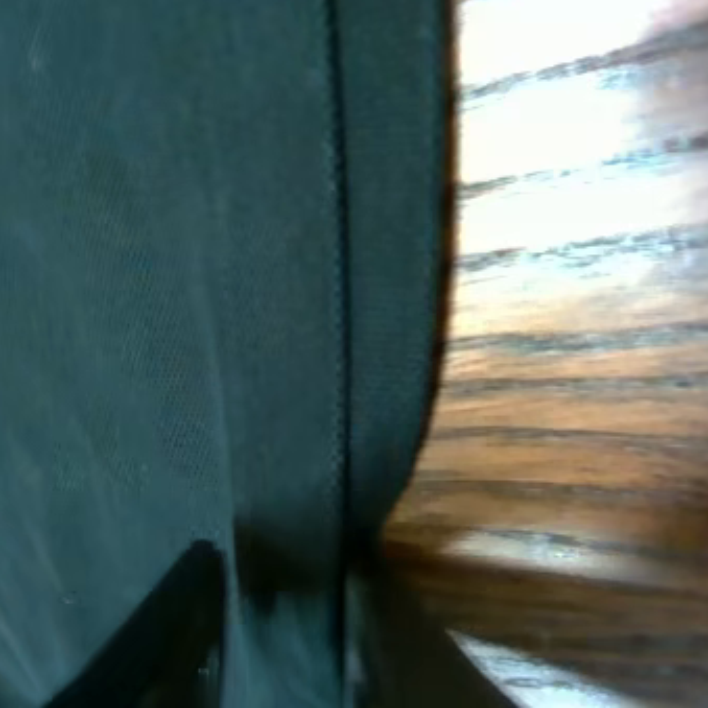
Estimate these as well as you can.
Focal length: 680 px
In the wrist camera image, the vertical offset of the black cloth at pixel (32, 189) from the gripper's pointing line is five centimetres up.
